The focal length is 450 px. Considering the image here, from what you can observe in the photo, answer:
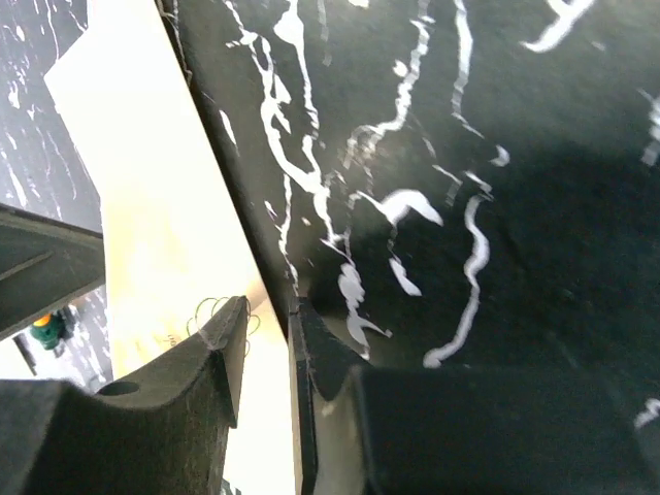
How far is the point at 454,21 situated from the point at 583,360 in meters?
0.074

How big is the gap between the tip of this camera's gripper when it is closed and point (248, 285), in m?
0.019

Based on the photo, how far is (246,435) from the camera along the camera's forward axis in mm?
192

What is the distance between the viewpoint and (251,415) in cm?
18.6

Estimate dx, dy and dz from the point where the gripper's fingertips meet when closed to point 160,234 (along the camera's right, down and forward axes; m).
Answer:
(-0.047, -0.024, 0.028)

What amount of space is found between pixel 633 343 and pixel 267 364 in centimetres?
12.2

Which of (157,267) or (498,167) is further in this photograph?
(157,267)

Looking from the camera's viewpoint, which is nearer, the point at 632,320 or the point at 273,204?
the point at 632,320

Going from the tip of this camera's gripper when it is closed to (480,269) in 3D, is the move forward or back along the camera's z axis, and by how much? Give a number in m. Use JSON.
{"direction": "back", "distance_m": 0.043}

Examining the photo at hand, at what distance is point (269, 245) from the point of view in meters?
0.149

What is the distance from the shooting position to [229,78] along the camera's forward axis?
0.126 meters

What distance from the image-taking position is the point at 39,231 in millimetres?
184

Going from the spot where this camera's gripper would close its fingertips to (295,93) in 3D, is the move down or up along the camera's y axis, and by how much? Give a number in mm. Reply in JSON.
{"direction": "up", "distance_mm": 58}

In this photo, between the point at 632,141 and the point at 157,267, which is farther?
the point at 157,267

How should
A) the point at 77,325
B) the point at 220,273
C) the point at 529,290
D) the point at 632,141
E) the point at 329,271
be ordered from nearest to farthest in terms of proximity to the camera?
1. the point at 632,141
2. the point at 529,290
3. the point at 329,271
4. the point at 220,273
5. the point at 77,325

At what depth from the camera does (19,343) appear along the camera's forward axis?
2.372 ft

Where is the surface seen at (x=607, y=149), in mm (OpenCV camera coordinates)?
(46, -16, 79)

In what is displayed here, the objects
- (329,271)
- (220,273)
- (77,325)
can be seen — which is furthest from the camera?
(77,325)

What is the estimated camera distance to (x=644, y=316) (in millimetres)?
88

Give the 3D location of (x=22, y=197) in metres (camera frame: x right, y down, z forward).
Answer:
(-0.232, -0.038, 0.314)

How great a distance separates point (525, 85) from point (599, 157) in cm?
1.8

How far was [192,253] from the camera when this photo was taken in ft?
0.565

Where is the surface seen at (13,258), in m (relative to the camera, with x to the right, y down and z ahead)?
(-0.136, 0.005, 0.180)

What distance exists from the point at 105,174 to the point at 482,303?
0.519 ft

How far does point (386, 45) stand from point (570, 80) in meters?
0.035

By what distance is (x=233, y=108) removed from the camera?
0.427ft

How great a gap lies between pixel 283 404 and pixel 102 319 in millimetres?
211
